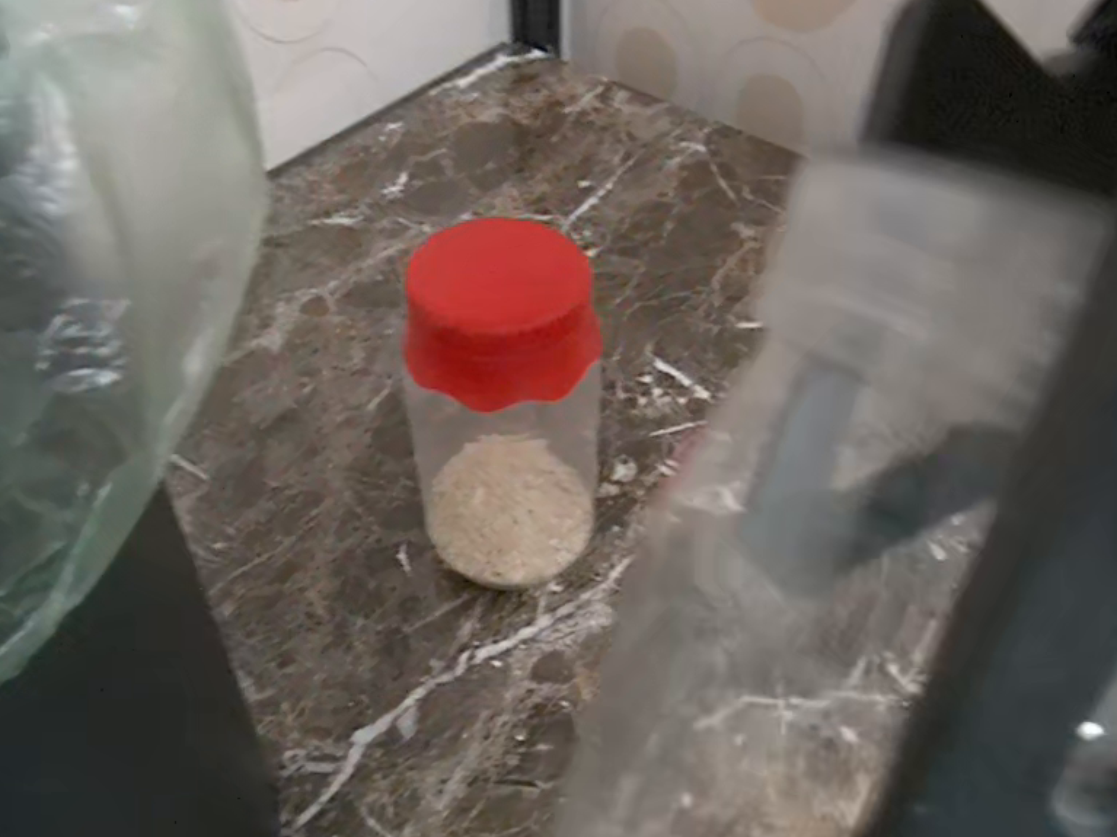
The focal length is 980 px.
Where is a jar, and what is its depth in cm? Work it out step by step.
Pixel: (495, 277)
Opposite edges: (502, 219), (502, 587)
Span in pixels = 587 - 219 = 368 px
Actual span ~ 13.7 cm
Distance from the camera = focal length * actual span / span in pixels = 980 * 13.7 / 368 = 36.5 cm
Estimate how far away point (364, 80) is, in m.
0.69
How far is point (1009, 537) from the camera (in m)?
0.07
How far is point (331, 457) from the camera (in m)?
0.46
